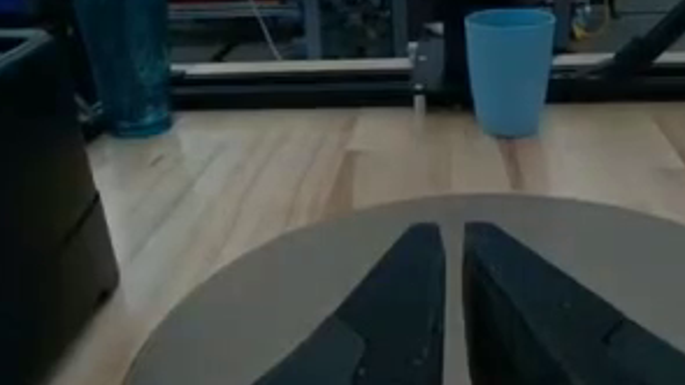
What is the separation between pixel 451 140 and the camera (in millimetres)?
673

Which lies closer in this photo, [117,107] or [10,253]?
[10,253]

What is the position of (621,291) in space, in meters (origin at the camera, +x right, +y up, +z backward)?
(0.161, -0.057, -0.429)

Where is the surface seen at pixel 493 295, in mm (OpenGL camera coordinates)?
(17, -12, -85)

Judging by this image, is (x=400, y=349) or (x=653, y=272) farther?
(x=653, y=272)

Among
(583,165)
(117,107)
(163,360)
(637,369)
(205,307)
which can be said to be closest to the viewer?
(637,369)

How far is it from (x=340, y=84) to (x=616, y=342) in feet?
2.432

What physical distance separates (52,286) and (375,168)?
0.964ft

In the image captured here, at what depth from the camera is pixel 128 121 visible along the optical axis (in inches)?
28.94

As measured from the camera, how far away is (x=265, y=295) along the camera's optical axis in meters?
0.457

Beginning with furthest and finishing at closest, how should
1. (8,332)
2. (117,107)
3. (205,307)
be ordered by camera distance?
(117,107) > (205,307) > (8,332)

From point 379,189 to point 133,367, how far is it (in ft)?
0.813

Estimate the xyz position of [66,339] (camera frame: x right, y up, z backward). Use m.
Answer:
(-0.147, -0.078, -0.421)

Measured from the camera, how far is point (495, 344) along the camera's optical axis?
8.6 centimetres

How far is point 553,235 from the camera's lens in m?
0.496

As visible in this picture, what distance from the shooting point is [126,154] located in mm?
701

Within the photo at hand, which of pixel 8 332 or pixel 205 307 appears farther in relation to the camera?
pixel 205 307

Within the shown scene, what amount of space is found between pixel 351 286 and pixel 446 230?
0.089m

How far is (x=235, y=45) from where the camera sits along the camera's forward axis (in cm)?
444.7

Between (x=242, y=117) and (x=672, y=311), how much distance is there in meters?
0.481

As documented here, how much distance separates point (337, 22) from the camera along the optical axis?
11.047ft

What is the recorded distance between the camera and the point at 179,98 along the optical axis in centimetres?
80.9

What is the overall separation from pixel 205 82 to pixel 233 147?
0.571 ft
